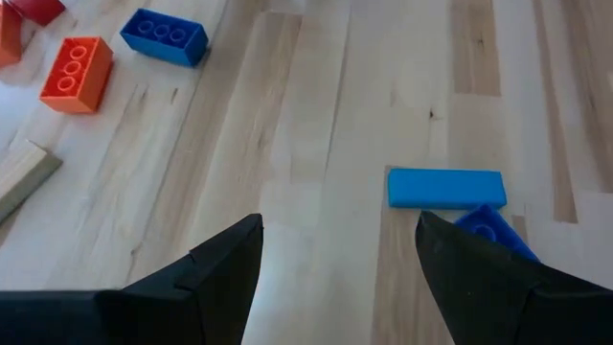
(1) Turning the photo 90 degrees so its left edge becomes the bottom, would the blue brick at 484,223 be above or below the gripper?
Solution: Above.
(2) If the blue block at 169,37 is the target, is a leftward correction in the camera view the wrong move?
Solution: No.
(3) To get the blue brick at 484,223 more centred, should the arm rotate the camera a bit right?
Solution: Yes.
